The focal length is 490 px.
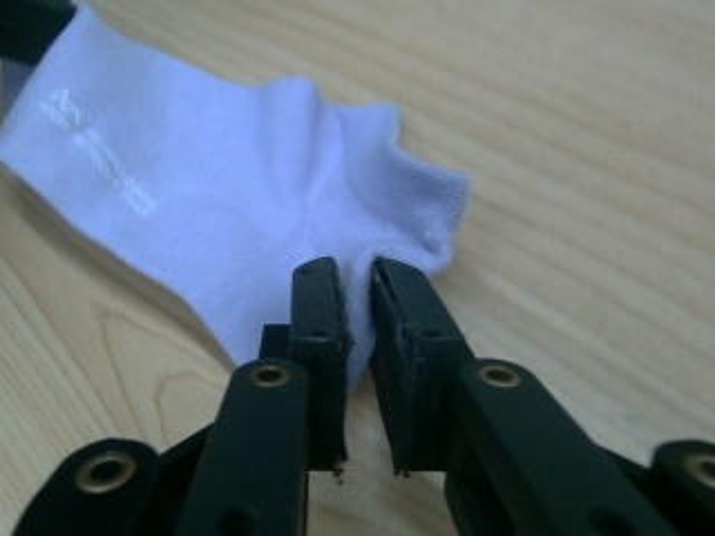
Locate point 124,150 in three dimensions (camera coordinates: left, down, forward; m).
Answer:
(0.067, -0.034, 0.134)

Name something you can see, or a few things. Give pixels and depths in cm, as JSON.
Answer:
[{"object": "sock", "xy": [220, 190], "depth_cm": 12.9}]

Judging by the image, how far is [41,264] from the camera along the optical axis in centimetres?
13.9

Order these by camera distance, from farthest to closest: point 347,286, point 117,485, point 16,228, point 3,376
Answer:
1. point 16,228
2. point 3,376
3. point 347,286
4. point 117,485

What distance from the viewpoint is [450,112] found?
0.154 metres

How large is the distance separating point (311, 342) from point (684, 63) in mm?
153

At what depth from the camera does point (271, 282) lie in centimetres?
10.9

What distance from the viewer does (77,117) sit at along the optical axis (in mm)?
126

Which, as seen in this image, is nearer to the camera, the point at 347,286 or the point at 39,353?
the point at 347,286

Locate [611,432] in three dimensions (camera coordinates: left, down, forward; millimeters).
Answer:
(-53, 35, 108)

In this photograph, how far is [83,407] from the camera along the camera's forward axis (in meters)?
0.117

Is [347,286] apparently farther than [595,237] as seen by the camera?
No

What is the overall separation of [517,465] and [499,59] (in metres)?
0.145

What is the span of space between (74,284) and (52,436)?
0.043 metres

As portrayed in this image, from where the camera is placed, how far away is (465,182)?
98 millimetres

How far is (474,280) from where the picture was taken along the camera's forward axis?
12.5cm

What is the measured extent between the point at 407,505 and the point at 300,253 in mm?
59

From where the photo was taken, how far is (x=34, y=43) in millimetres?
145
